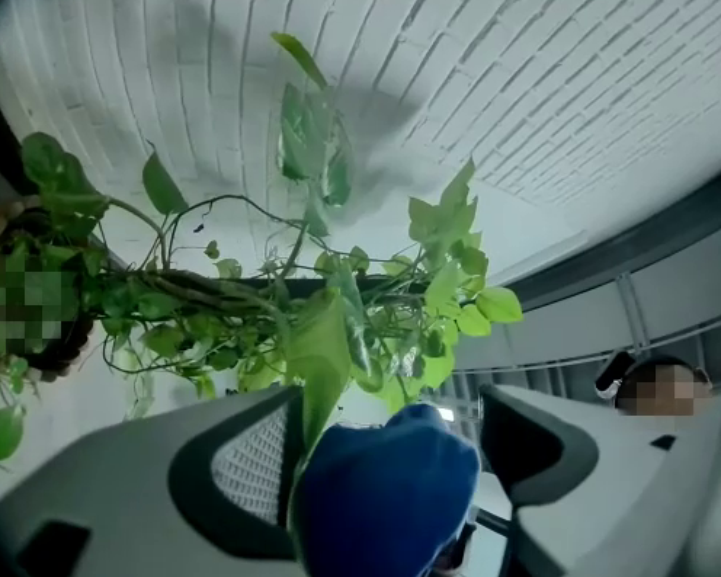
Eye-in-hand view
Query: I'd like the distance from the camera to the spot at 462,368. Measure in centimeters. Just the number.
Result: 275.5
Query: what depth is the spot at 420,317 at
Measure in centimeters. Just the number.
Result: 62.8
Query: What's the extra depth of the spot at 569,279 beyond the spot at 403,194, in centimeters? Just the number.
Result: 90.9
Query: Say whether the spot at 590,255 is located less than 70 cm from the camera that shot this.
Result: Nope
